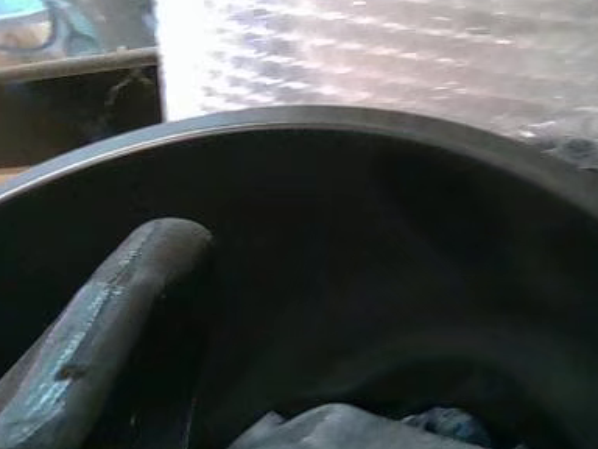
### What distance is pixel column 355, row 92 from the camera at?
(A) 10 cm
(B) 5 cm
(C) 20 cm
C

### How far into the scene is pixel column 481, row 41, counting from the camera?
(A) 17 cm
(B) 57 cm
(C) 31 cm
(D) 105 cm
A

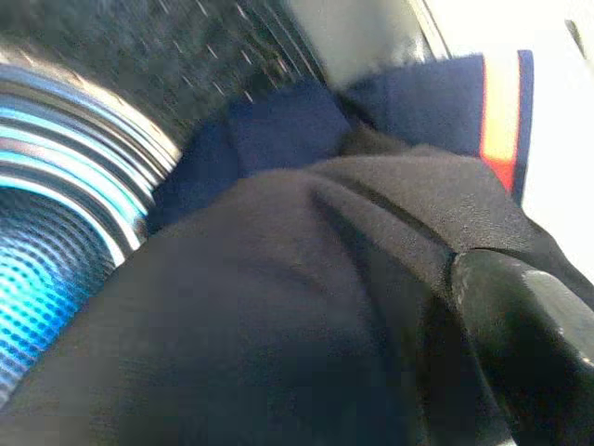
### What distance is the striped hem @ column 500, row 102 from the camera at?
(A) 16 cm
(B) 8 cm
(C) 4 cm
A

### How far into the scene is pixel column 131, row 264, counting from the camera?
(A) 10 cm
(B) 29 cm
(C) 15 cm
(D) 20 cm
A

